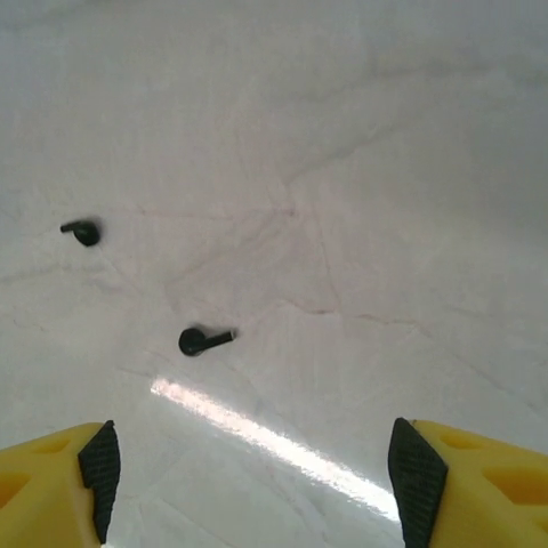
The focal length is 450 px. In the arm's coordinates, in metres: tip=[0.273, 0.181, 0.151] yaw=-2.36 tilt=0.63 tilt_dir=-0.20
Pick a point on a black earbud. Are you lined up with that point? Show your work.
Black earbud: pixel (194, 343)
Going straight down, the gripper lands at: (358, 360)
Offset right in the image ≈ -0.088 m
Offset up in the image ≈ 0.006 m
Image right, in the arm's axes = (cos(yaw), sin(yaw)) = (cos(-2.36), sin(-2.36)) = (-0.710, -0.704)
Image up, in the arm's axes = (-sin(yaw), cos(yaw)) = (0.704, -0.710)
Move = offset right · image right + offset up · image up = -0.088 · (-0.710, -0.704) + 0.006 · (0.704, -0.710) = (0.067, 0.058) m
New position = tip + move = (0.273, 0.181) + (0.067, 0.058) = (0.340, 0.239) m
Length of the move = √(0.067² + 0.058²) = 0.089 m
Lined up (within 0.02 m)? 0.089 ≥ 0.02, so no
